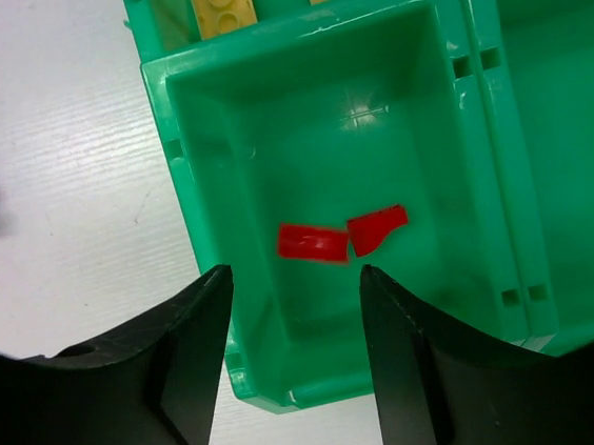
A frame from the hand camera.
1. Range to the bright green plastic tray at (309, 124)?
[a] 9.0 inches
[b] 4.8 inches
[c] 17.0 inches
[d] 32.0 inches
a
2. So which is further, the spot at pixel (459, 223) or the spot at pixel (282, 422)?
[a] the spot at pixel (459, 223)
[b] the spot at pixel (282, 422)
b
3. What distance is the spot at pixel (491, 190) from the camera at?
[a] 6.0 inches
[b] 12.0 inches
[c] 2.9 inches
a
